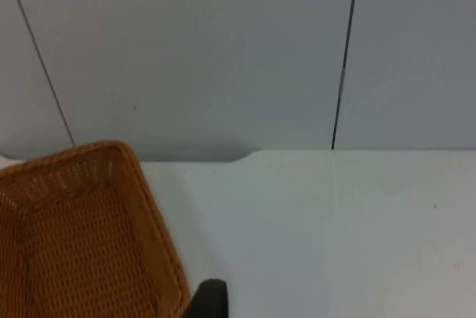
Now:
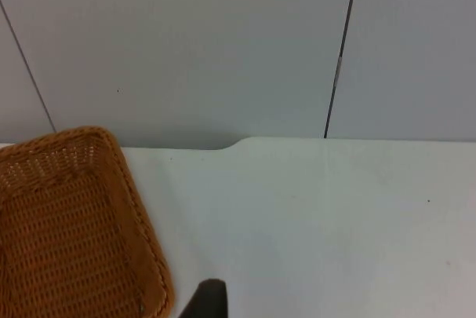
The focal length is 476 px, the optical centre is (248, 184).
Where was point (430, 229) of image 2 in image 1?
[440, 233]
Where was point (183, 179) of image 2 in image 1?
[196, 190]
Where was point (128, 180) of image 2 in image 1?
[144, 190]
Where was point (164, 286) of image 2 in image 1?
[179, 285]
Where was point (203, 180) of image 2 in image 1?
[216, 191]
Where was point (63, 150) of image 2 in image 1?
[84, 163]
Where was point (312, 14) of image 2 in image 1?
[316, 28]
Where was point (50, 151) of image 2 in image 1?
[71, 164]
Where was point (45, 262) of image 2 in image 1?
[65, 269]
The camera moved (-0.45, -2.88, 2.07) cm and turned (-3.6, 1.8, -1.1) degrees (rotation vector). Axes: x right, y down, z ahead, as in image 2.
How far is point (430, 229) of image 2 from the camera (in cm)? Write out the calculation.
Match in image 1: (440, 233)
Lens distortion: small
With the camera's turn undone = (440, 233) rotated by (3.6, -1.8, 1.1) degrees = (421, 206)
Parallax in y = 206 − 229 = -23 px
Pixels from centre = 206 − 184 = 22 px
Depth = (focal length × move down − pixels from centre × move ahead) ÷ parallax = (476 × (-2.88) − 22 × 2.07) ÷ (-23) = (-1370.88 − 45.54) ÷ (-23) = -1416.42 ÷ (-23) = 61.6 cm
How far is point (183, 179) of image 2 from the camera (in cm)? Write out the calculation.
Match in image 1: (196, 190)
Lens distortion: small
With the camera's turn undone = (196, 190) rotated by (3.6, -1.8, 1.1) degrees = (181, 159)
Parallax in y = 159 − 179 = -20 px
Pixels from centre = 159 − 184 = -25 px
Depth = (focal length × move down − pixels from centre × move ahead) ÷ parallax = (476 × (-2.88) − (-25) × 2.07) ÷ (-20) = (-1370.88 − (-51.75)) ÷ (-20) = -1319.13 ÷ (-20) = 66.0 cm
